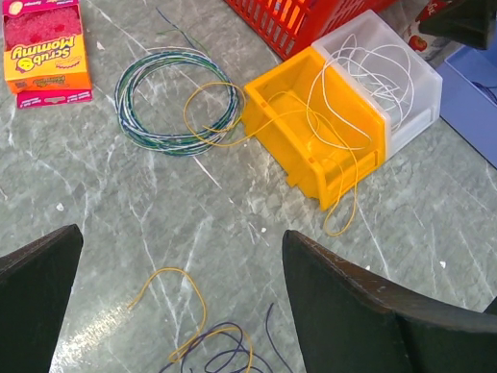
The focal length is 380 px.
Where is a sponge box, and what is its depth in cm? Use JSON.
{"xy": [45, 56], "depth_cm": 49.4}
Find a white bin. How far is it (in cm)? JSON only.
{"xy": [372, 32], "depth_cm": 53.4}
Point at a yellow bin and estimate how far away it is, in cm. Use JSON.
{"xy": [318, 166], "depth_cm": 43.7}
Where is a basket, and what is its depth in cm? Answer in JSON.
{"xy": [293, 0], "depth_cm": 47.3}
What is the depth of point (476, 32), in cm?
39.6
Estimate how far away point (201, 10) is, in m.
0.599
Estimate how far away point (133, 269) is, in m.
0.451
